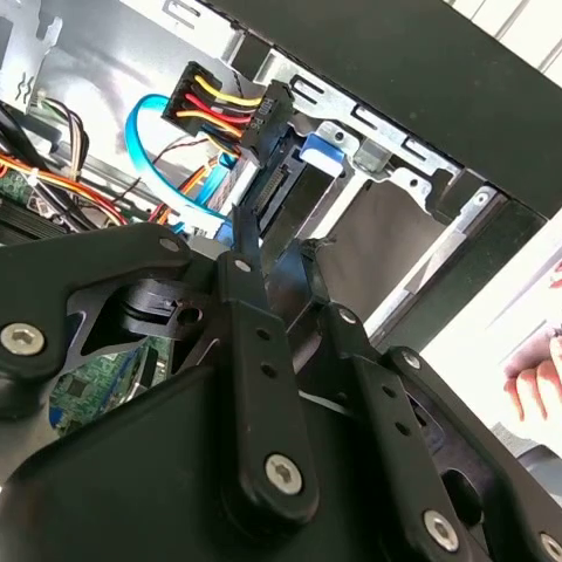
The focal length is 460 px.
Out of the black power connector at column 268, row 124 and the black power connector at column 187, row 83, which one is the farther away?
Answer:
The black power connector at column 187, row 83
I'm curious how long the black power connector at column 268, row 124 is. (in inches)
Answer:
Approx. 1.0 in
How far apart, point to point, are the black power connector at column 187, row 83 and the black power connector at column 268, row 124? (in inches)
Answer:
Approx. 1.8 in
